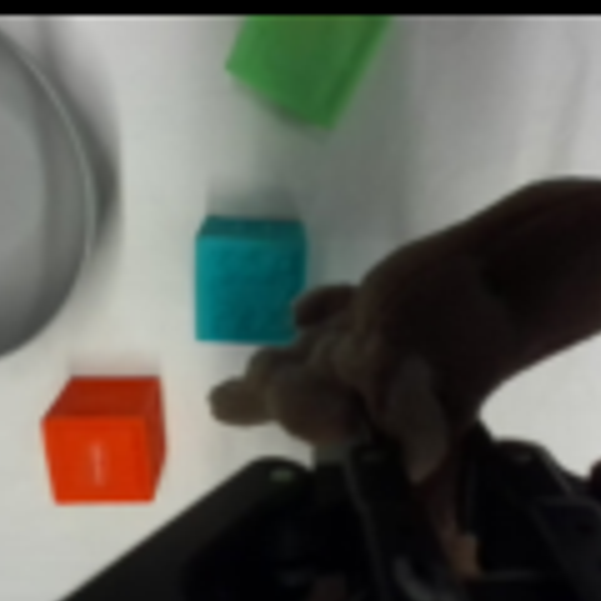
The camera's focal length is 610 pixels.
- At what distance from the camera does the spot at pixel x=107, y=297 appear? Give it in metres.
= 0.355
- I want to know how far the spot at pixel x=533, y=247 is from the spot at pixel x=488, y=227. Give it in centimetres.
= 1.1
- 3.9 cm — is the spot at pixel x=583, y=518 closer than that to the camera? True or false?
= false
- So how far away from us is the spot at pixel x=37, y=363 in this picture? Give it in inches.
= 14.5
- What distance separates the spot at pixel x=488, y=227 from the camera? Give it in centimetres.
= 13.5
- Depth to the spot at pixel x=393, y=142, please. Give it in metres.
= 0.331
